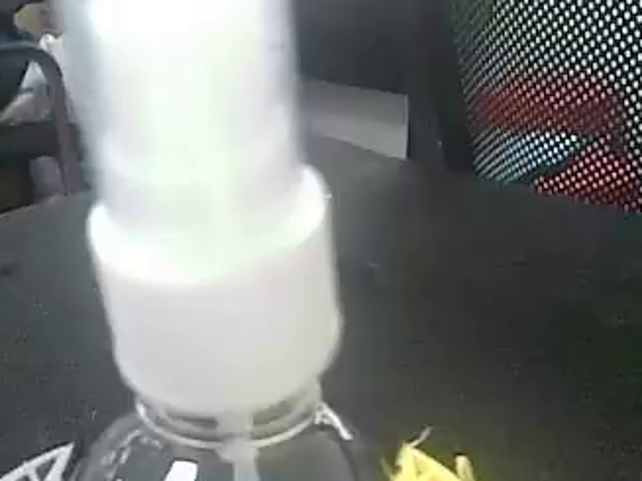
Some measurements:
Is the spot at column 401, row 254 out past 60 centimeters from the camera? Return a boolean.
False
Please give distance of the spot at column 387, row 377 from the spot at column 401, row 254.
Roughly 10 centimeters in a straight line.
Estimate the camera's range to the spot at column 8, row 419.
26 centimeters, roughly.
